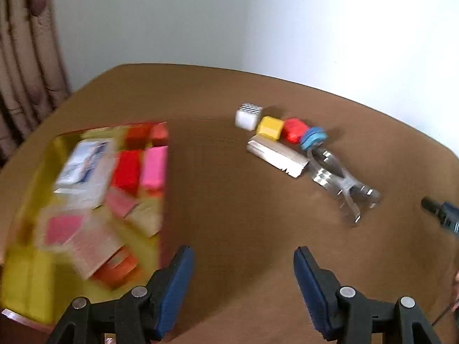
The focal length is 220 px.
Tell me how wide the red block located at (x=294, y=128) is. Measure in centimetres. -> About 3.6 centimetres, judging by the image.
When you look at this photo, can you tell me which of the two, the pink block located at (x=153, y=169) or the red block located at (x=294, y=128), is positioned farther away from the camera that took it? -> Looks like the red block.
